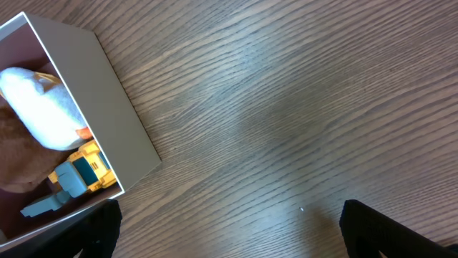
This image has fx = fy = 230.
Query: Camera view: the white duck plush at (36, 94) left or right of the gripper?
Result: left
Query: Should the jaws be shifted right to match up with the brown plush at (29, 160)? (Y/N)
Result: N
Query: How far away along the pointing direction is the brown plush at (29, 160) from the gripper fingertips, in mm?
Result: 153 millimeters or so.
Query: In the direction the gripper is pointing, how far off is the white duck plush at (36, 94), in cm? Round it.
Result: 17 centimeters in the pointing direction.
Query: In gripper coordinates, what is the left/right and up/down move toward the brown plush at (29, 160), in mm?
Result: It's 230 millimeters left and 74 millimeters down in the gripper's frame.
